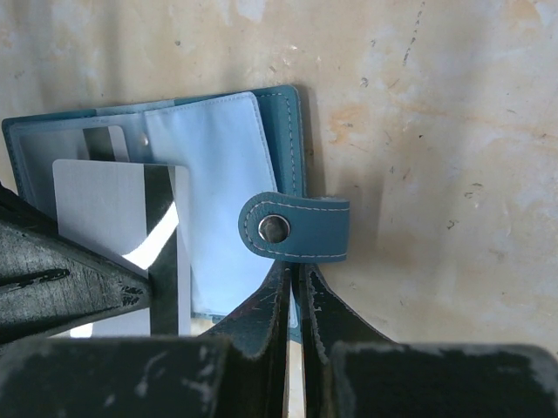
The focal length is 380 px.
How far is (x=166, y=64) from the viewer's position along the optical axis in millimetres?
159

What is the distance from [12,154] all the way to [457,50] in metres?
0.197

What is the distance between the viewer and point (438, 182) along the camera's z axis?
120 mm

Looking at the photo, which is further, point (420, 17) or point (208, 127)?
point (208, 127)

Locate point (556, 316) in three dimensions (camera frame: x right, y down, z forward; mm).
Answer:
(90, 35, 114)

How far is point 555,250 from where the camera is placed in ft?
0.357

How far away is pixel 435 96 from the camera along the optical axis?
0.374ft

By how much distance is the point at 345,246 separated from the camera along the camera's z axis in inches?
4.79

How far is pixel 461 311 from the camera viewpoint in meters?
0.128

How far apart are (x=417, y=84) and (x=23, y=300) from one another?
0.171 metres

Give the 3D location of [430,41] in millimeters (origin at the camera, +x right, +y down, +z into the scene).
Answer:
(46, -51, 110)

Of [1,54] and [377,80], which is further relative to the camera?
[1,54]

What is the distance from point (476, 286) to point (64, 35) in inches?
8.12

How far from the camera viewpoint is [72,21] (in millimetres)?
176

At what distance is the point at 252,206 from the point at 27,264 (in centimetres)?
10.4

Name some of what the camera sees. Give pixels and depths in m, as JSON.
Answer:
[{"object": "card", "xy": [100, 209], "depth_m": 0.175}]

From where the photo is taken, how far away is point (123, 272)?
16.9 centimetres

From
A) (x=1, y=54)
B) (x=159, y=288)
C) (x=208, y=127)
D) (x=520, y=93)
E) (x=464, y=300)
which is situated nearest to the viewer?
(x=520, y=93)
